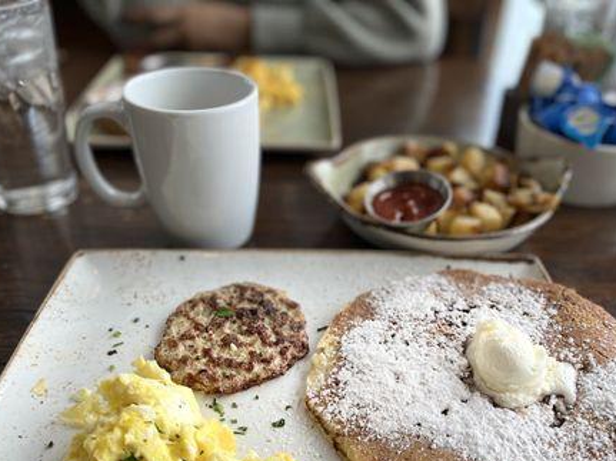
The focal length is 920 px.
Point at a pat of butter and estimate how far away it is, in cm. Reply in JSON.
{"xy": [516, 367], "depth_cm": 46.1}
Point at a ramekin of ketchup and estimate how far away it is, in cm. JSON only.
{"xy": [408, 199], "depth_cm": 59.9}
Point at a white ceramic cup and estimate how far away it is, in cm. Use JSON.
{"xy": [186, 152], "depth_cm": 54.1}
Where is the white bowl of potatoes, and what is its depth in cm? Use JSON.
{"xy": [472, 179], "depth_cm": 63.2}
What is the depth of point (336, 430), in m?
0.456
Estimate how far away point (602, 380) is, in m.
0.476
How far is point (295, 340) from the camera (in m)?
0.503
